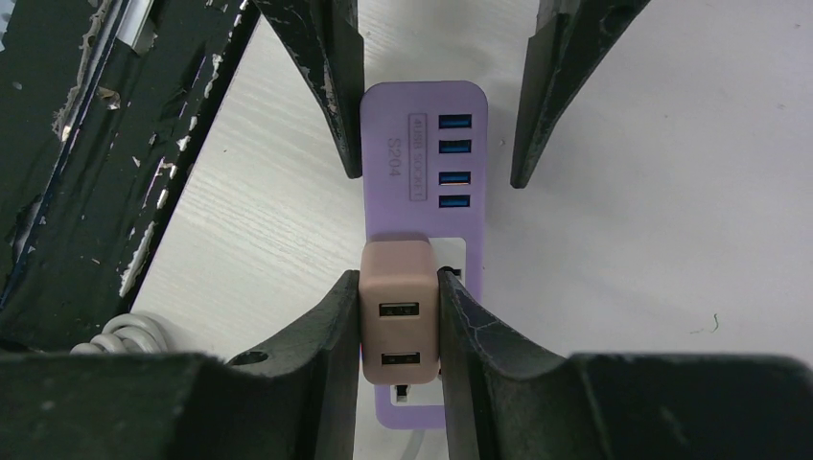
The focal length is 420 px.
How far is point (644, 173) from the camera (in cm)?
22.9
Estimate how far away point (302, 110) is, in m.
0.23
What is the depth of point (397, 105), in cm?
15.5
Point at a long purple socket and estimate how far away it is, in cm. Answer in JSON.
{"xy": [413, 153], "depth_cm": 16.0}
